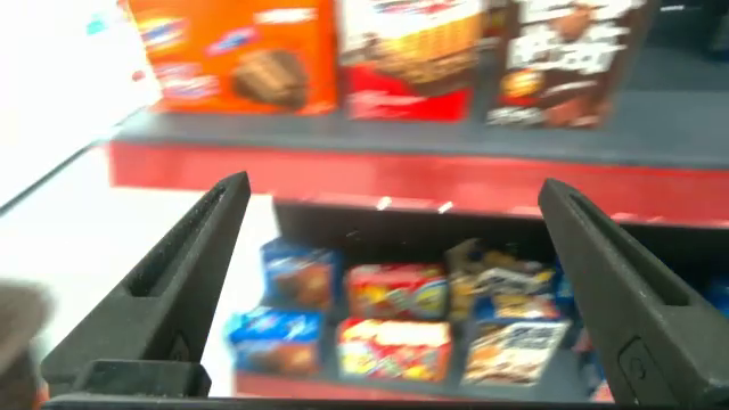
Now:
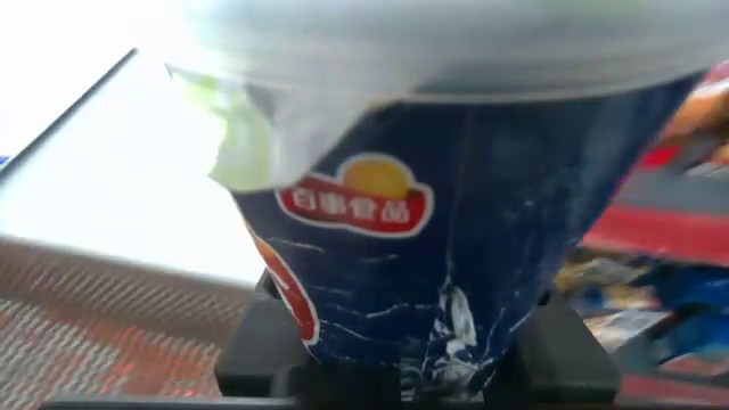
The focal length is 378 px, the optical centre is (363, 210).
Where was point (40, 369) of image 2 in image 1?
out of view
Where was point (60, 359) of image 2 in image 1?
out of view
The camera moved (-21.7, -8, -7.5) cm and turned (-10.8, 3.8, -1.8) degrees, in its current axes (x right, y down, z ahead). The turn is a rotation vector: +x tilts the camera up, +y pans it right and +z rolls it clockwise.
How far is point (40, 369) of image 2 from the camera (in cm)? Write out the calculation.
Same point in image 1: out of view, so can't triangulate
Depth by eye ≈ 34.8 cm
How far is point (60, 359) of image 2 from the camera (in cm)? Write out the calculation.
Same point in image 1: out of view, so can't triangulate
Depth by eye ≈ 35.4 cm
